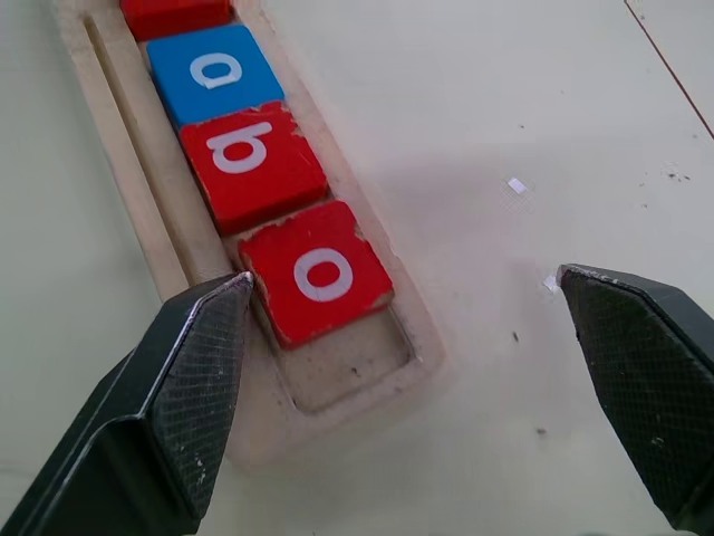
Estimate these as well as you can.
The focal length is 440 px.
Is the surface at 152,115 or the surface at 501,165 the nearer one? Answer: the surface at 152,115
Measured from the camera, is the surface at 150,102 farther than the surface at 647,446? Return a boolean. Answer: true
Let me know the depth of the surface at 461,342. Answer: 13.0 centimetres
Checking: how far is the surface at 362,237 from my camera right now? Answer: 11.5 centimetres
Compute the norm of the vector from the surface at 150,102 to the surface at 501,165. Answer: 11.7 centimetres
From the camera, how far is the surface at 290,429? Answer: 10.6 centimetres
